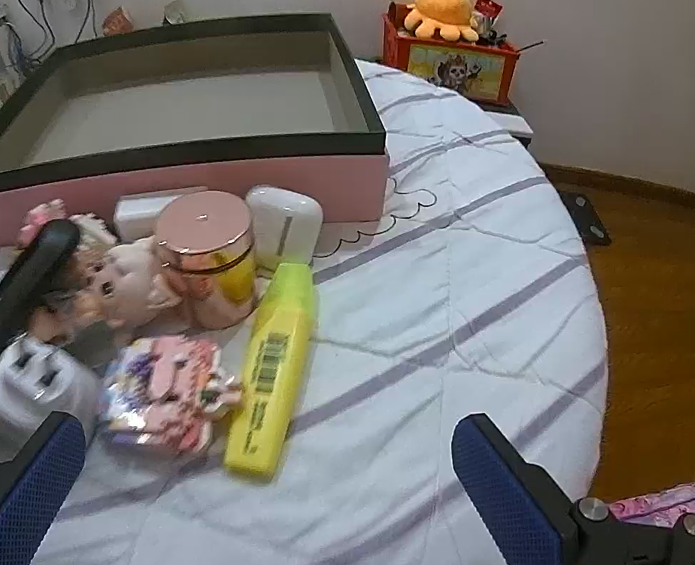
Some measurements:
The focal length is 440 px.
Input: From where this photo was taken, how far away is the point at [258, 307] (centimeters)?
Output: The camera is 20.7 cm from the point at [258, 307].
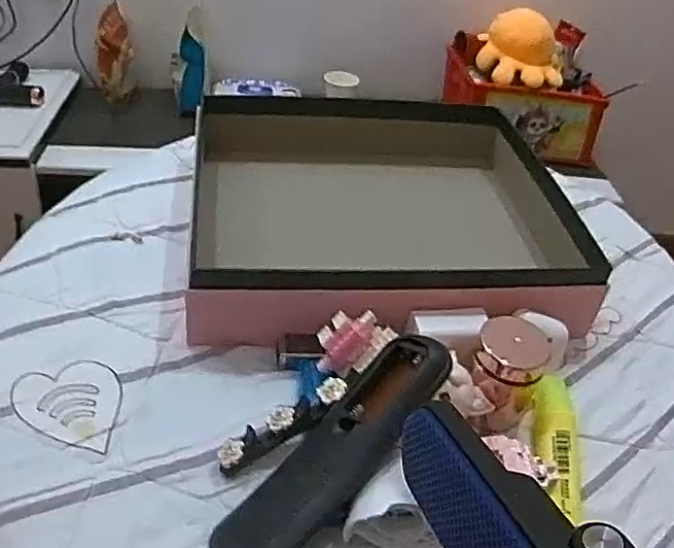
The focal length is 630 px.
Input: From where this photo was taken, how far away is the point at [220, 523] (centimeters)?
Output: The camera is 28.8 cm from the point at [220, 523].
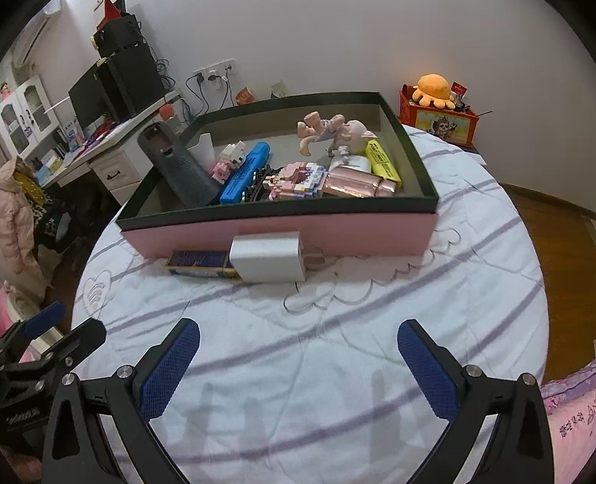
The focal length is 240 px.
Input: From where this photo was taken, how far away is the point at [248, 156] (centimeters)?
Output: The camera is 27.1 cm from the point at [248, 156].
